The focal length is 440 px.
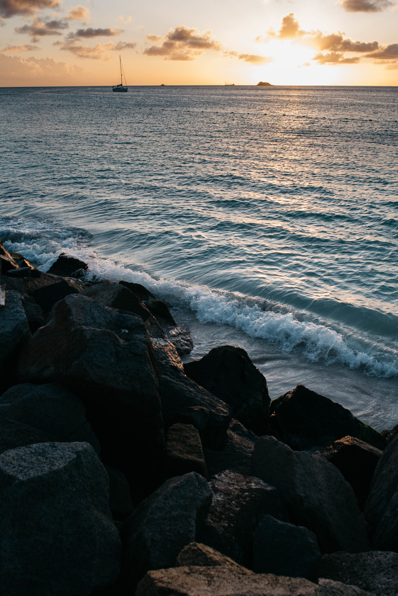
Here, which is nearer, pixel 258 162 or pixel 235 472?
pixel 235 472

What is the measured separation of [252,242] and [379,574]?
13467 mm

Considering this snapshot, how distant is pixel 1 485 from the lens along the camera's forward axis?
9.74 feet

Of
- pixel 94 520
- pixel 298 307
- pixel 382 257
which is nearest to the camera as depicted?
pixel 94 520

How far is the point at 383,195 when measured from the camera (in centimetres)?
2181

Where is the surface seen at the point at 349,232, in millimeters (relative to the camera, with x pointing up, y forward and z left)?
(2577, 16831, -5901)

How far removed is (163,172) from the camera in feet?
92.9

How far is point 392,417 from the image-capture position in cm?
774

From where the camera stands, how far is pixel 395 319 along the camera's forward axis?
10.6m

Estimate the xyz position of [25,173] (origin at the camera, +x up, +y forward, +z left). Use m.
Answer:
(8.07, 28.46, 11.20)

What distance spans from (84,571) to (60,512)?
1.26 ft

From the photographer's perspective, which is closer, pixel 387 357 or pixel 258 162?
pixel 387 357

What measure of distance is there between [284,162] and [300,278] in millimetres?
21690

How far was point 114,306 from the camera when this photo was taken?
20.7ft

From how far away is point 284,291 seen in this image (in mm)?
12100

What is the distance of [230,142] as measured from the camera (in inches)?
1694

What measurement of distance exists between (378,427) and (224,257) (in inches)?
327

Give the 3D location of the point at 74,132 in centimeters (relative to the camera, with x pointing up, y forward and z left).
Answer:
(1873, 4916, 1410)

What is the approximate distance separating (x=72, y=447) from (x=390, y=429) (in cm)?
585

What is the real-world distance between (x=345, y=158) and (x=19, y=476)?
115 feet

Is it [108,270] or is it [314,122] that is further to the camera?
[314,122]

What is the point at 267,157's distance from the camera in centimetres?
3445

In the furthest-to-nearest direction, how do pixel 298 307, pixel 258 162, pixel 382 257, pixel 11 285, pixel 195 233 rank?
pixel 258 162 > pixel 195 233 > pixel 382 257 > pixel 298 307 > pixel 11 285
